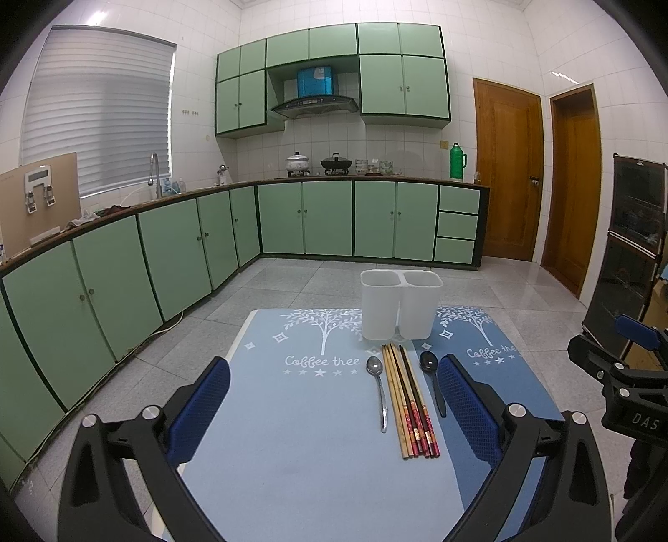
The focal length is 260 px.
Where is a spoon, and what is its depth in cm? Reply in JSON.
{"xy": [374, 367], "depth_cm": 41.2}
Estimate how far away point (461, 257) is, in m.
2.098
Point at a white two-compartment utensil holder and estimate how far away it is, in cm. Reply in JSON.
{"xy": [390, 292], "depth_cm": 43.9}
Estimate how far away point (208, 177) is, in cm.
225.6
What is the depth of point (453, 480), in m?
0.216
